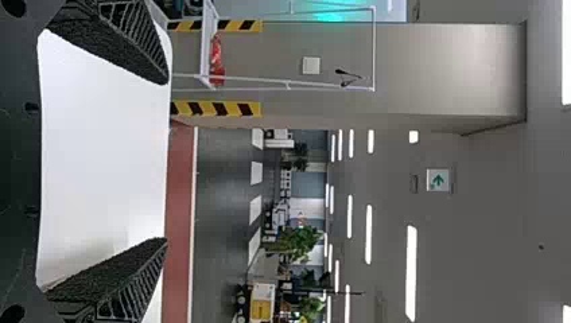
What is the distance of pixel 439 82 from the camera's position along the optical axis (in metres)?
2.084

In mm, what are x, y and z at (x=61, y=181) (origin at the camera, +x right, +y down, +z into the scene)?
(-283, 26, 364)

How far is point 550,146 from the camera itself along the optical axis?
1.847 m

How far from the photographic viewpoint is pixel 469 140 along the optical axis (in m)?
2.733

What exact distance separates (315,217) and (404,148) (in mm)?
7357

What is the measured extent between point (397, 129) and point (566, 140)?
4.069 ft

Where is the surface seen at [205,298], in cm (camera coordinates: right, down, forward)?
(-101.4, 174.5, 366.7)

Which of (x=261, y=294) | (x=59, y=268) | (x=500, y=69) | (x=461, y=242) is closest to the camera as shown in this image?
(x=59, y=268)

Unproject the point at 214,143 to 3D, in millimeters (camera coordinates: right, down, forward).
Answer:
(-947, -226, 3906)

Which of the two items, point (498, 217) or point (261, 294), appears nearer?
point (498, 217)

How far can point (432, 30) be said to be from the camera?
211.1 centimetres

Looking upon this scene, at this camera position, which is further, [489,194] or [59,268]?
[489,194]

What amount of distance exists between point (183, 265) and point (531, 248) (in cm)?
291.8

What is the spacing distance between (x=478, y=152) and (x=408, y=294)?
92.28 inches

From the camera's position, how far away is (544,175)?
188.6 cm

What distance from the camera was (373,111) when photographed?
6.897 ft

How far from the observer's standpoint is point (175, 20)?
2184 millimetres

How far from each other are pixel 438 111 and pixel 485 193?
3.188 ft

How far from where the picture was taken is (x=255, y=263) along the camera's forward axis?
751.4 cm

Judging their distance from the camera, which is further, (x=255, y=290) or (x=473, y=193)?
(x=255, y=290)

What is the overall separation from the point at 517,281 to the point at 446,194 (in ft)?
3.846

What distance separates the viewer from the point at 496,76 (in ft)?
6.776

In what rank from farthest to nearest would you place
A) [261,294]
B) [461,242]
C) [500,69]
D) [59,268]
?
[261,294] → [461,242] → [500,69] → [59,268]
